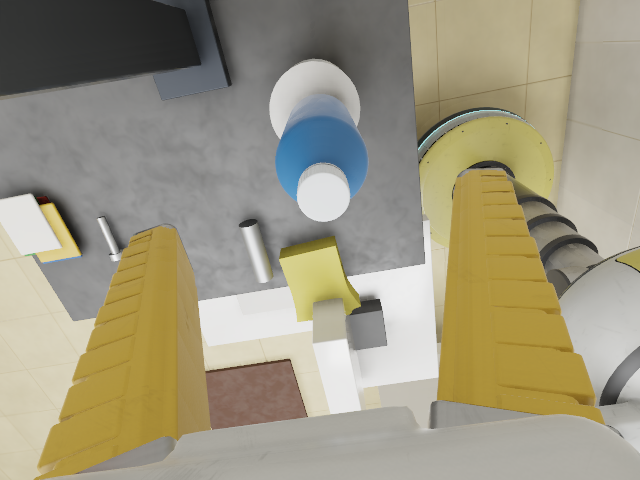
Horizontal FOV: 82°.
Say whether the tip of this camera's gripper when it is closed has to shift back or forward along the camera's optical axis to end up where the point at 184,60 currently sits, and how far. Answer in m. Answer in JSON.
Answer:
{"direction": "forward", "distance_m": 0.230}

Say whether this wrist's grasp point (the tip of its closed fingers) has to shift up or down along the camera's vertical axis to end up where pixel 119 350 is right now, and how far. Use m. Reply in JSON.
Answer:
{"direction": "down", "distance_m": 0.033}

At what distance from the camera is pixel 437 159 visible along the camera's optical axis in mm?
1125

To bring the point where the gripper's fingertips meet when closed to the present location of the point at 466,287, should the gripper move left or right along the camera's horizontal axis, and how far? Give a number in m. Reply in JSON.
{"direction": "right", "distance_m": 0.036}

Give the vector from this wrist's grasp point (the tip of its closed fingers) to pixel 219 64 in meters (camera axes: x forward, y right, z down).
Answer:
(0.288, -0.122, -0.209)

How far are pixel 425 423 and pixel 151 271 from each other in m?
1.346

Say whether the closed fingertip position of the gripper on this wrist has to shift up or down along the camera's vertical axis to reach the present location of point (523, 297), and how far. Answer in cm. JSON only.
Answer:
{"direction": "down", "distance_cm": 1.9}

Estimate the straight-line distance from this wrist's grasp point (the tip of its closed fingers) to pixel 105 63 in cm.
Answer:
19.9

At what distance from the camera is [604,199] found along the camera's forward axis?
1214 mm

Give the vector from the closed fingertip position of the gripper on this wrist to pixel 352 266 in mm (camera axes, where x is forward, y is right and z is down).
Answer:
(450, 55, 51)

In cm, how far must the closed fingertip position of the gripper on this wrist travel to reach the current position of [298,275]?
42.1

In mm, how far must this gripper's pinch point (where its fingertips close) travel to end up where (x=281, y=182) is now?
122

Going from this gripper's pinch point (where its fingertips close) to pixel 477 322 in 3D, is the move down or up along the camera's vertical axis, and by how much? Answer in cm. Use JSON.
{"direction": "down", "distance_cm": 2.3}

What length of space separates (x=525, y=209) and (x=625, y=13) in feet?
2.155

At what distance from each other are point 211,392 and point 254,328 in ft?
3.441

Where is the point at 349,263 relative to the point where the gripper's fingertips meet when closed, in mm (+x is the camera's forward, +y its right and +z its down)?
(447, 50, 46)

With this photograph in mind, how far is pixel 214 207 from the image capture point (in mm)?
567

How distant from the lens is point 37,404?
199.0 cm

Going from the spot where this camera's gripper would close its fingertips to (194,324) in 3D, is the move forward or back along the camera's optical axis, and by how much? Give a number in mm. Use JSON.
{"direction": "back", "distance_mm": 43}

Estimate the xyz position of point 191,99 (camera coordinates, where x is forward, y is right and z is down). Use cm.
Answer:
(49.5, -17.1, -18.7)
